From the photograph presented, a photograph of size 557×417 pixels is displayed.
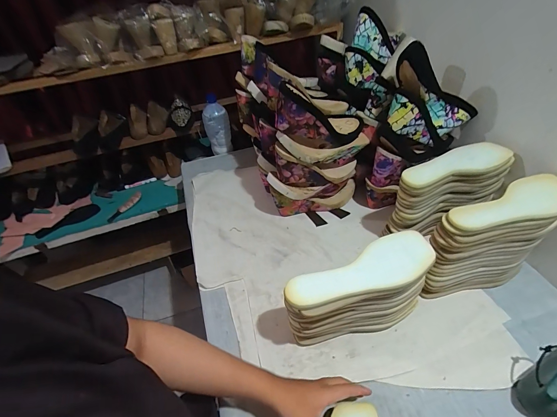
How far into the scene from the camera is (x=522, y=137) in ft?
1.856

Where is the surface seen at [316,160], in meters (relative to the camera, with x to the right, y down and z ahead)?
(0.081, -0.103, 0.620)

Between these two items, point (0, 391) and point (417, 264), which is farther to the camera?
point (417, 264)

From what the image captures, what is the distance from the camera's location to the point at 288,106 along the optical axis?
20.39 inches

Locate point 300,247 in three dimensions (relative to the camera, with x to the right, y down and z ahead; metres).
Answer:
(0.054, 0.093, 0.692)

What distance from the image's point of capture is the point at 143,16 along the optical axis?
2.358 feet

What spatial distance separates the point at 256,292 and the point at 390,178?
406mm

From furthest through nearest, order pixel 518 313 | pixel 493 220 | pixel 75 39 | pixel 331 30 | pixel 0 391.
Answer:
pixel 331 30
pixel 75 39
pixel 518 313
pixel 493 220
pixel 0 391

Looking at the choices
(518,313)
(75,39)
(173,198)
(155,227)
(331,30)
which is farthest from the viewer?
(155,227)

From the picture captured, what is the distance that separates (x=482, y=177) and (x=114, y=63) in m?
0.906

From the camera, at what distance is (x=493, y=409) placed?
1.464 ft

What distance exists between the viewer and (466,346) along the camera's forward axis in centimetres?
50.6

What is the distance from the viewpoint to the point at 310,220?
29.67 inches

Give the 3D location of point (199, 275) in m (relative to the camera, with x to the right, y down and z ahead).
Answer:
(-0.174, 0.148, 0.639)

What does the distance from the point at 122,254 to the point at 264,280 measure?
102.2cm

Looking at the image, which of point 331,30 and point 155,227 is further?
point 155,227

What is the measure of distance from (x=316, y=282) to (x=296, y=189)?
0.306 meters

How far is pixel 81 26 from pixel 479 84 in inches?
36.00

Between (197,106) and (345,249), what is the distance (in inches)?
32.02

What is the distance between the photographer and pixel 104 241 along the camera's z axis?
134.0 centimetres

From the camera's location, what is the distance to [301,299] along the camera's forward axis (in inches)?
16.04

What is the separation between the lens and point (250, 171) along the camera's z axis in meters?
0.907
